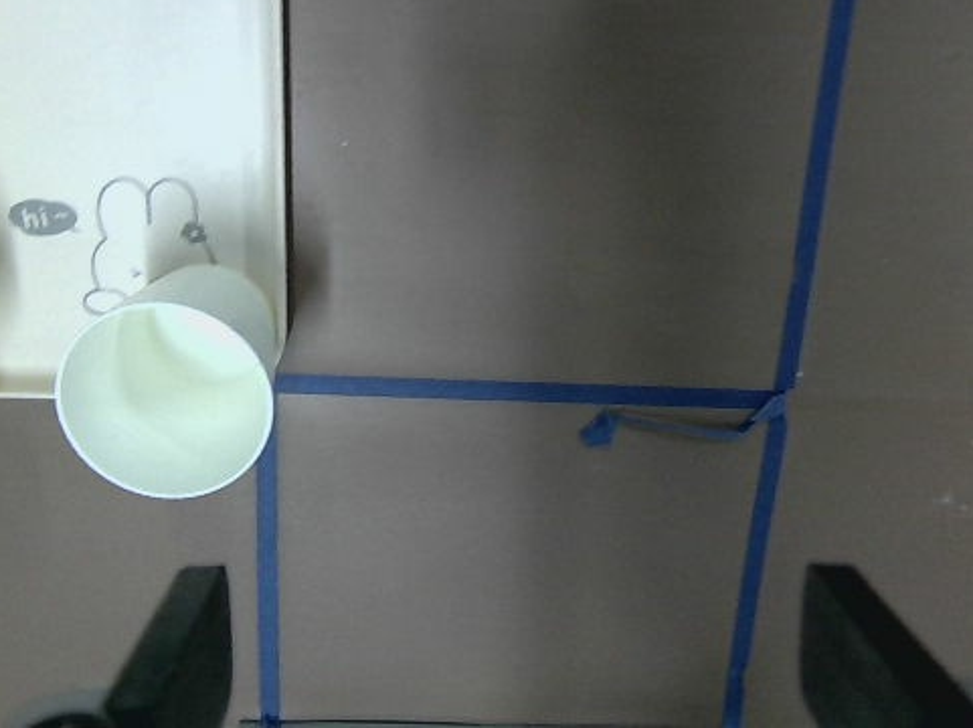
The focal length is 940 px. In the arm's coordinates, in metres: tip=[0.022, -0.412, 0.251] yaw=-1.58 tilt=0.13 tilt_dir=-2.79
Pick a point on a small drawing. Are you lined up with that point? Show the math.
Small drawing: at (39, 217)
Spot straight below the gripper: (455, 239)
Gap right in the image ≈ -0.177 m
Gap up in the image ≈ 0.016 m
Image right, in the arm's axes = (cos(yaw), sin(yaw)) = (cos(-1.58), sin(-1.58)) = (-0.009, -1.000)
Image up, in the arm's axes = (-sin(yaw), cos(yaw)) = (1.000, -0.009)
Move = gap right × image right + gap up × image up = -0.177 × (-0.009, -1.000) + 0.016 × (1.000, -0.009) = (0.018, 0.177) m
New position = tip + move = (0.022, -0.412) + (0.018, 0.177) = (0.040, -0.235) m
Length of the move = √(0.018² + 0.177²) = 0.178 m
Lined up (within 0.02 m)? 0.178 ≥ 0.02, so no
